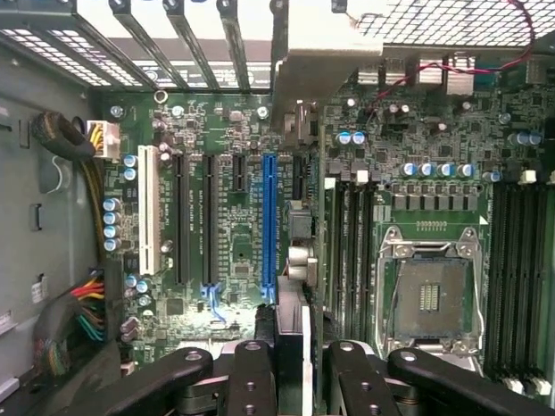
Measured in 3D, the distance from the motherboard at (436, 153) to point (411, 112) is 0.034 m.
Point (411, 112) has a depth from the camera of 0.245 m.
Point (389, 242) and the empty CPU socket at (432, 296) sit about 0.052 m from each other.
From the viewpoint of this photo, point (159, 310) is 0.248 m away.
The vector from point (83, 145) to point (159, 310) has a length of 0.122 m.
Between point (83, 145) and the empty CPU socket at (432, 296), the lens is nearest to point (83, 145).
